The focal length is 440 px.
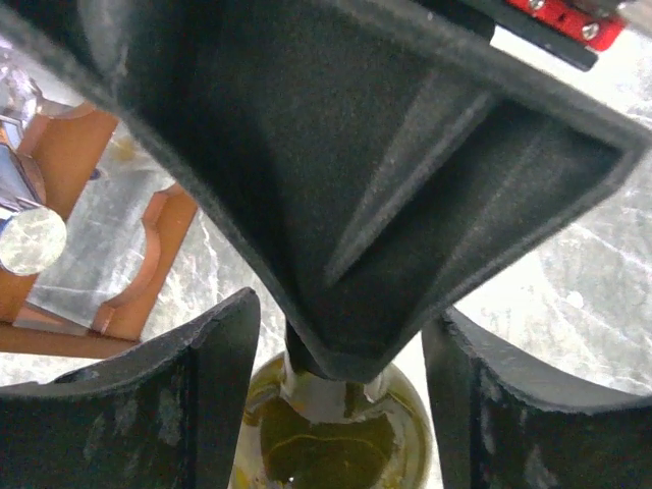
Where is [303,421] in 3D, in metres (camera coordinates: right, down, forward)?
(-0.007, 0.053, 0.132)

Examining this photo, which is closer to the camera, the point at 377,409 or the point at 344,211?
the point at 344,211

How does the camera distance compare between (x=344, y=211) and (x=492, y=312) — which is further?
(x=492, y=312)

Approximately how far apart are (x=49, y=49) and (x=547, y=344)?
318 mm

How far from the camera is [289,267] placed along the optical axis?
0.257 feet

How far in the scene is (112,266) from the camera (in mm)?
404

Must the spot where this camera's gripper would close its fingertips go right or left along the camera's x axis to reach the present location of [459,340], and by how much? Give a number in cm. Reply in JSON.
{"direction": "right", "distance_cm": 2.5}

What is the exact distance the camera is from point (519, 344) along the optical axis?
296mm

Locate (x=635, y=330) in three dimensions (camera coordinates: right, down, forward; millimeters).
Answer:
(208, 58, 279)

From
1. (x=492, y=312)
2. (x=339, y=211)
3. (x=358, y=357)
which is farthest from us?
(x=492, y=312)

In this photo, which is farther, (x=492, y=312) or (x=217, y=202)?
(x=492, y=312)

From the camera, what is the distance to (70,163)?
0.271 metres

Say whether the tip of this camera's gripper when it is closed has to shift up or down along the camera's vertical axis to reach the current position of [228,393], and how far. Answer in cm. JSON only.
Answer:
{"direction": "down", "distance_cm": 2.0}

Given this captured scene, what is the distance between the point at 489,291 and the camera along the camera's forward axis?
0.311 meters

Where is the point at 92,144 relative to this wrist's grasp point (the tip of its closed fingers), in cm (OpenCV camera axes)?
(-14.8, -8.0, 13.1)

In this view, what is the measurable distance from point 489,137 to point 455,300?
0.033m

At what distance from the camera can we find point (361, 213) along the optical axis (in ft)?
0.233

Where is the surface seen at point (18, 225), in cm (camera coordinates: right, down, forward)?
(-13.7, -0.8, 20.5)

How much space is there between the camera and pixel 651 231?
29.4 cm

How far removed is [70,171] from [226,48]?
0.850ft

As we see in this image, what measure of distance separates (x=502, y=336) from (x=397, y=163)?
10.75 inches

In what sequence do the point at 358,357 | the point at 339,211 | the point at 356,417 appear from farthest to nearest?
the point at 356,417 > the point at 358,357 > the point at 339,211

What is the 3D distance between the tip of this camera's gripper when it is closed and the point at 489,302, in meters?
0.198

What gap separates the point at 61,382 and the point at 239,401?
57mm

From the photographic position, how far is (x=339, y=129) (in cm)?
6.2

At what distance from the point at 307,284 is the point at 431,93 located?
0.041 meters

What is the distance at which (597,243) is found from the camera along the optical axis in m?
0.301
